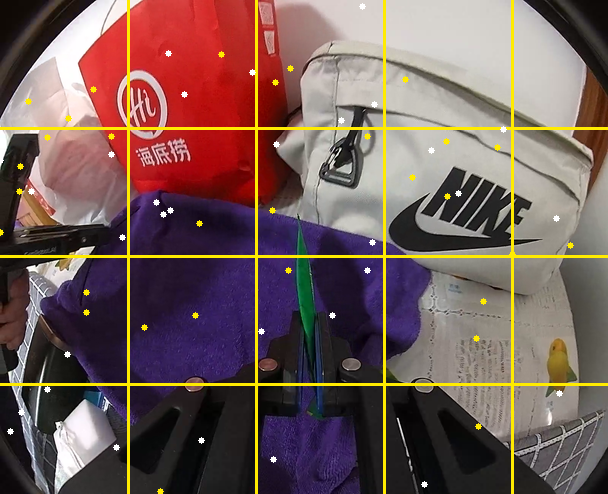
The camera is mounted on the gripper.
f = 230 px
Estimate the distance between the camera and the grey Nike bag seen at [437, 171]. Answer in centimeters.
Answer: 13.8
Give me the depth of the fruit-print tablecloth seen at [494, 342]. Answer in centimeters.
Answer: 15.0
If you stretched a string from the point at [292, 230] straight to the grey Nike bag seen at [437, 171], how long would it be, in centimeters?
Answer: 12.9
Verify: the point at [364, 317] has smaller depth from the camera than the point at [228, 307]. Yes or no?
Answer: yes
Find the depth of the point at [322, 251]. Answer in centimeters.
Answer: 19.2
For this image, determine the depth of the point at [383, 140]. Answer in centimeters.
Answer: 14.8
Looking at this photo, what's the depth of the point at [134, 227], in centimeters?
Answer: 24.5
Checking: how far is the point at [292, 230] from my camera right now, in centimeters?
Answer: 20.3
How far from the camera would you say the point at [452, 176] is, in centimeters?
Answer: 13.5
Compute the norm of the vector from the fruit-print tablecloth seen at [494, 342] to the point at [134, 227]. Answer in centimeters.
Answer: 42.4
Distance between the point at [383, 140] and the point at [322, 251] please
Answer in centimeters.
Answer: 10.1
